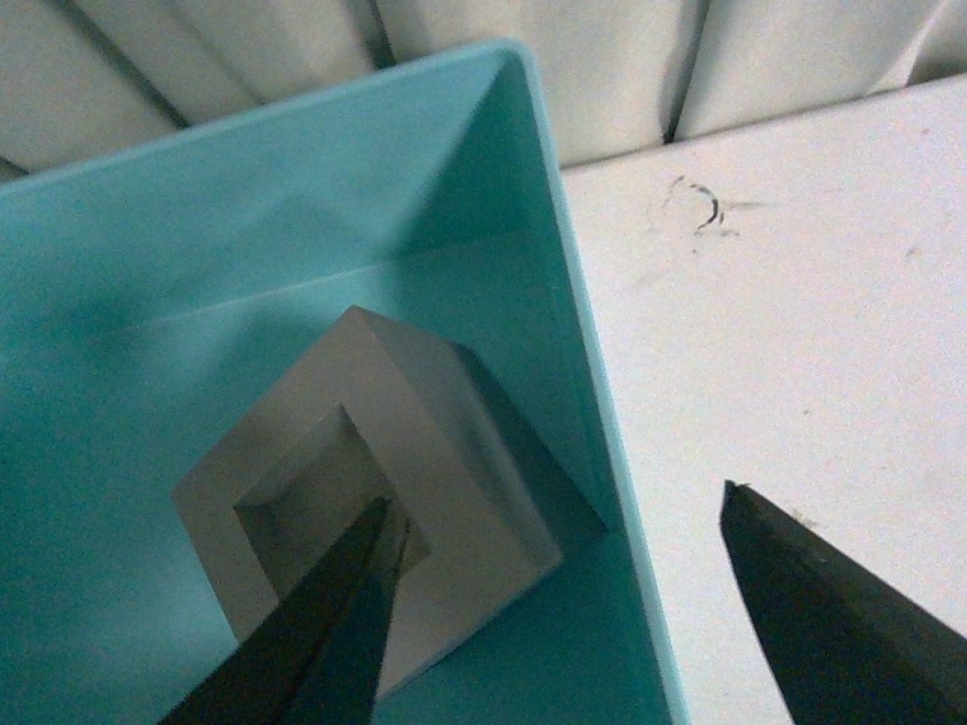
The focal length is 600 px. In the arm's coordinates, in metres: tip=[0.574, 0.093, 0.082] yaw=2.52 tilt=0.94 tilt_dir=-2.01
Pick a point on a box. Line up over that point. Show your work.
Box: pixel (176, 265)
Spot straight below the gripper: (574, 553)
Offset right in the picture ≈ -0.176 m
Offset up in the picture ≈ 0.129 m
Picture right, in the arm's axes = (cos(yaw), sin(yaw)) = (cos(2.52), sin(2.52)) = (-0.813, 0.582)
Picture up, in the arm's axes = (-sin(yaw), cos(yaw)) = (-0.582, -0.813)
Move = offset right * picture right + offset up * picture up = -0.176 * (-0.813, 0.582) + 0.129 * (-0.582, -0.813) = (0.068, -0.207) m
Target = tip + move = (0.574, 0.093) + (0.068, -0.207) = (0.642, -0.114) m
Length of the move = sqrt(0.068^2 + (-0.207)^2) = 0.218 m
Lined up before the move (within 0.02 m)? 0.218 >= 0.02, so no
